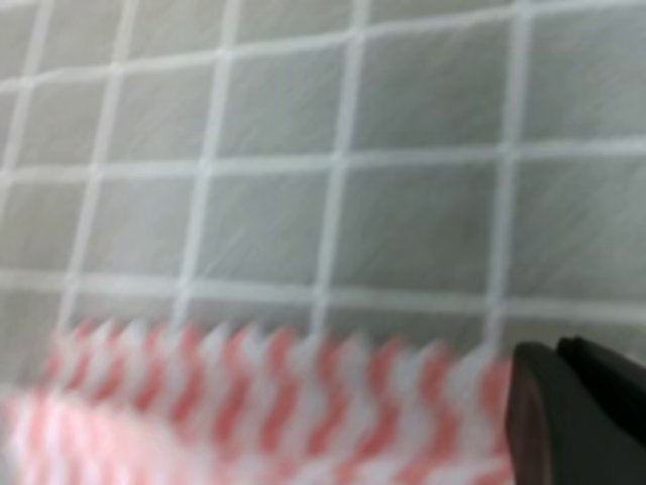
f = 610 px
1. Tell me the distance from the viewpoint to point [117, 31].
Roughly 231 millimeters.
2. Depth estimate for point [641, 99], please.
Roughly 146 millimeters.
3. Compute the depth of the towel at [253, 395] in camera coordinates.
Roughly 172 millimeters.
